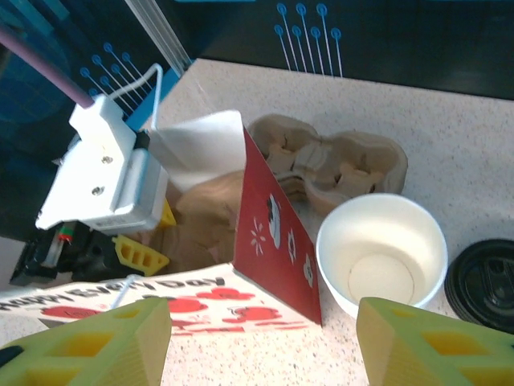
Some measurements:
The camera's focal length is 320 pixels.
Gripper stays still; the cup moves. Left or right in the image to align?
Left
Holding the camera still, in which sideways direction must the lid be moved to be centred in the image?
Left
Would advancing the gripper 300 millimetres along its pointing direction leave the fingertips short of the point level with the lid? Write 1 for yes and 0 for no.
0
